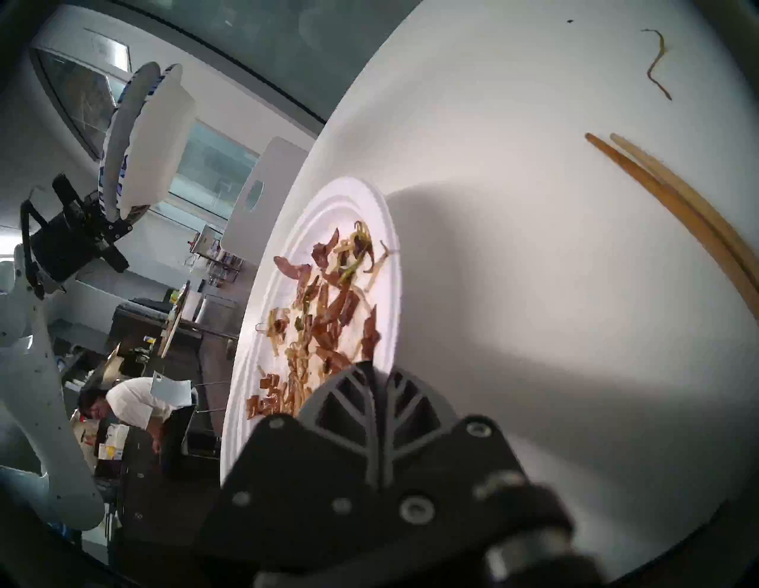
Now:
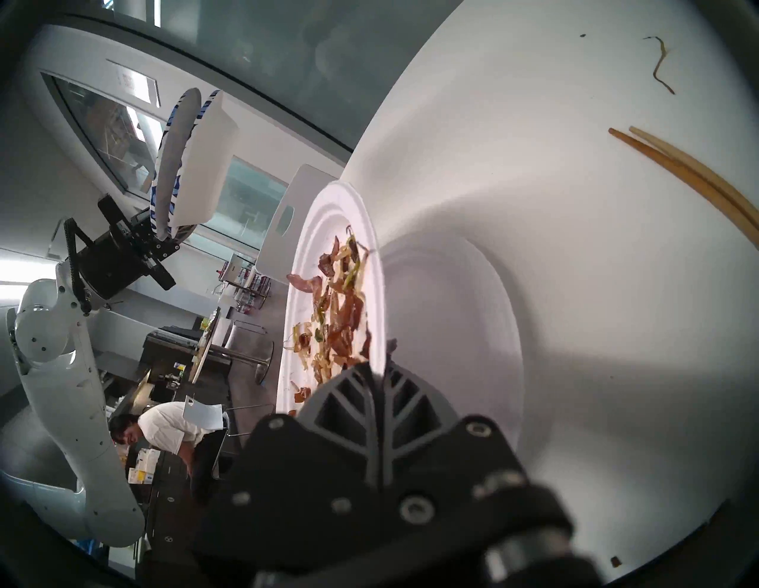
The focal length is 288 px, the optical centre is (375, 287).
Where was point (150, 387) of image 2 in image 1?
[119, 360]
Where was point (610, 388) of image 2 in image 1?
[546, 443]
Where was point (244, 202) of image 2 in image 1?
[219, 171]
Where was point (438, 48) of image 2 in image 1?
[419, 25]
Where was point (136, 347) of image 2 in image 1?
[105, 319]
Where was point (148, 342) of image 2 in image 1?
[117, 314]
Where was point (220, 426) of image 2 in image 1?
[188, 402]
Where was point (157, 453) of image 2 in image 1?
[126, 429]
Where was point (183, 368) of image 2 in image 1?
[153, 341]
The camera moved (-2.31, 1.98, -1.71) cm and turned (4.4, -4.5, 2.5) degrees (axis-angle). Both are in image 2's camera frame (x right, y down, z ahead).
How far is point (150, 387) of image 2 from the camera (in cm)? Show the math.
Match in image 1: (119, 360)
Lens distortion: too large to triangulate
Depth ~ 392.8 cm
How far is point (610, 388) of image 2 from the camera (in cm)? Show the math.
Match in image 1: (546, 443)
Lens distortion: too large to triangulate
Depth ~ 10.2 cm
